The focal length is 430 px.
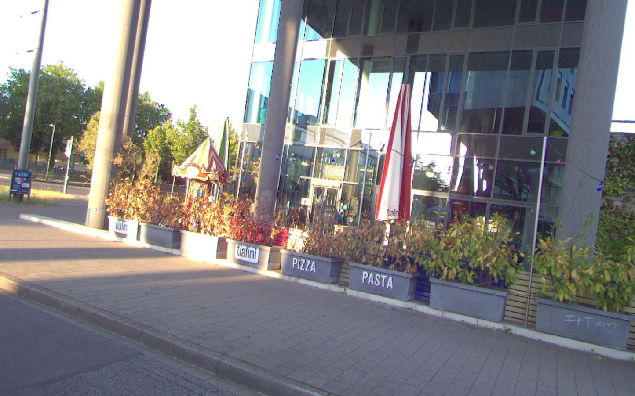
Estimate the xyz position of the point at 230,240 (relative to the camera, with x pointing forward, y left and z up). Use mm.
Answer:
(8126, 1650, -774)

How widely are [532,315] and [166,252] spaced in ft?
22.3

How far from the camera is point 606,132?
7329mm

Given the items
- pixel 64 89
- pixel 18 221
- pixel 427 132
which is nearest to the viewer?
pixel 18 221

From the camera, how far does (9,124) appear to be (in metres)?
54.7

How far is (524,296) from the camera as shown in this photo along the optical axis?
20.3 ft

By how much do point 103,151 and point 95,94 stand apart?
68068 mm

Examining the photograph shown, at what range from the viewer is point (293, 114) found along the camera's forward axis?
18.1m

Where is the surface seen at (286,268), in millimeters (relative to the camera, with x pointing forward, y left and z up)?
(7532, 538, -1183)

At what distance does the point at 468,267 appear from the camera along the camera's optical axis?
6566 mm

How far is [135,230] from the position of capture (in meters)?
9.52

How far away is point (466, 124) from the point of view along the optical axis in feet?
49.2

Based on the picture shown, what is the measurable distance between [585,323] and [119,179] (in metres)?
11.0

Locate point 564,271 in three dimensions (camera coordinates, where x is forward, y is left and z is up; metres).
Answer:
(5.49, -3.09, -0.89)

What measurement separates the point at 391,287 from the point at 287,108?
6920 millimetres

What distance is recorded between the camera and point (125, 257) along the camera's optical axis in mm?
7919

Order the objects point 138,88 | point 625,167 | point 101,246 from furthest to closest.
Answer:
point 625,167 > point 138,88 > point 101,246

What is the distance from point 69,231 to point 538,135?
44.7ft

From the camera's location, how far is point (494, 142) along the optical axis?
1429cm

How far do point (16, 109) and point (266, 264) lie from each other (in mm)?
73541

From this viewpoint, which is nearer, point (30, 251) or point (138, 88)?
point (30, 251)

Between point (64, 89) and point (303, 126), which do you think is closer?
point (303, 126)

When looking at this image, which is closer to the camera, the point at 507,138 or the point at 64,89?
the point at 507,138
